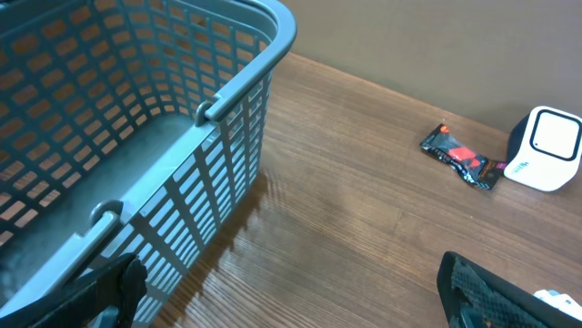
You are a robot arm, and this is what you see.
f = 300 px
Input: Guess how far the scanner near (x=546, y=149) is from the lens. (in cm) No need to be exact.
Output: around 49 centimeters
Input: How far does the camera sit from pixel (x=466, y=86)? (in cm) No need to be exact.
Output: around 59 centimeters
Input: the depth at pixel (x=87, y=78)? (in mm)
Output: around 403 millimeters
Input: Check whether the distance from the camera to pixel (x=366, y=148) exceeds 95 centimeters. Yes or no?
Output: no
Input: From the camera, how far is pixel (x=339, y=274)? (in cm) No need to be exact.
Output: around 43 centimeters
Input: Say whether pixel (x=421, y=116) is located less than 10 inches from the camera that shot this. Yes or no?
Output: no
